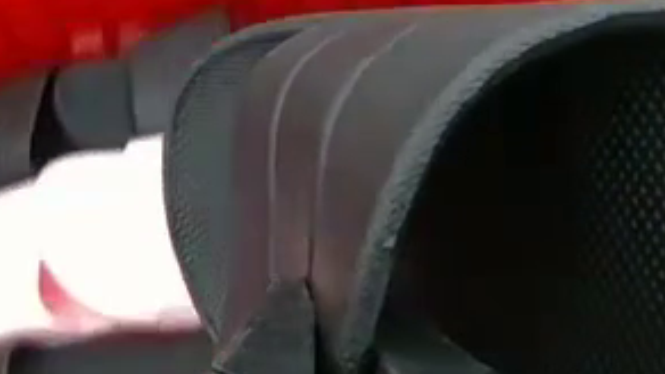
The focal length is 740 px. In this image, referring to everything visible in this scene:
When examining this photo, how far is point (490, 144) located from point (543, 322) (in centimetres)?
3.6

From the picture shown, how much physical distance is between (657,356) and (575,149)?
0.040 meters

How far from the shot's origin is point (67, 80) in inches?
17.30

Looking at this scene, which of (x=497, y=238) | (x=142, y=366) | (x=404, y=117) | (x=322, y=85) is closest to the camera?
(x=404, y=117)

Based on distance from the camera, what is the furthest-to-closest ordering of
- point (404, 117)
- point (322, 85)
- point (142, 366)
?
point (142, 366) → point (322, 85) → point (404, 117)

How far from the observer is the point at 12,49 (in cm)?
44.3

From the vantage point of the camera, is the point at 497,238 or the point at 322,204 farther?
the point at 497,238

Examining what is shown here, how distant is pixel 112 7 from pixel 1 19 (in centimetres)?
6.9

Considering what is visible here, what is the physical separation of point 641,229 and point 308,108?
61mm

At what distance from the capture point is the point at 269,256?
0.410 ft

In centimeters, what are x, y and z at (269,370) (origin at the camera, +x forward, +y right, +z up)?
(7.3, -0.6, -1.8)

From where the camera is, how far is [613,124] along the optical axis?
0.130 meters

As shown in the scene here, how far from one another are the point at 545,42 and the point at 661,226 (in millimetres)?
56

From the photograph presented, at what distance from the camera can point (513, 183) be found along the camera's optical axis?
143 mm

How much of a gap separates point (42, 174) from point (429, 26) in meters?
0.352

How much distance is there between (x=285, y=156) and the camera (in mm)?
124

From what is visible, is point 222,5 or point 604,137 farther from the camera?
point 222,5

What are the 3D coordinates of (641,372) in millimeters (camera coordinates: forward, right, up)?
(139, 55, -33)

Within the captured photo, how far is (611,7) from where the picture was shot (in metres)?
0.093

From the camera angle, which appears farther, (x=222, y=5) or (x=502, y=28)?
(x=222, y=5)

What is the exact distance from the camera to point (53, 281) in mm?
374

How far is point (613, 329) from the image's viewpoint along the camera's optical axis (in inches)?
5.53

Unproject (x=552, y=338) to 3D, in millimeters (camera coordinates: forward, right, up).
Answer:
(147, 41, -29)
